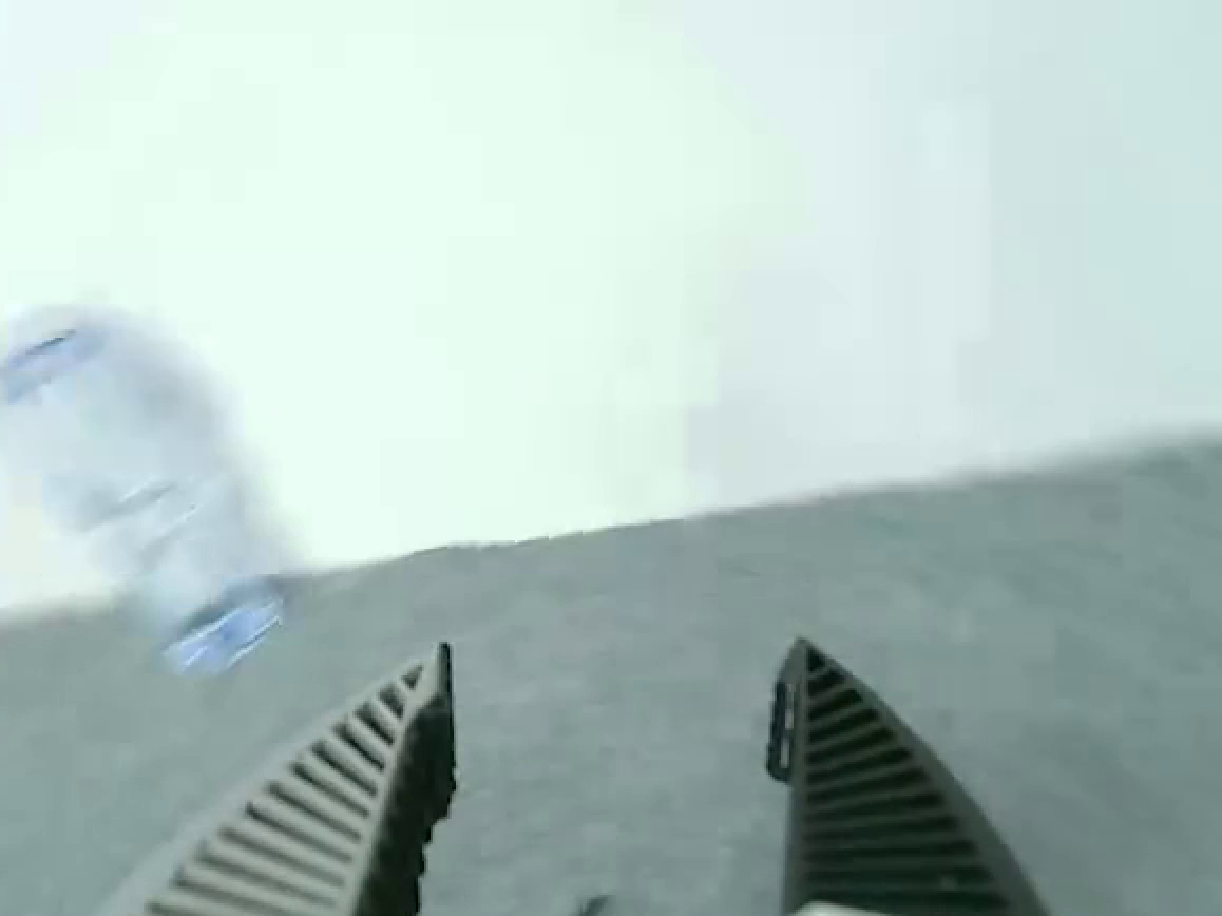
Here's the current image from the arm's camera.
longest extent of the bottle @ (127, 475): 0.213 metres
the bottle @ (127, 475) depth: 0.506 metres
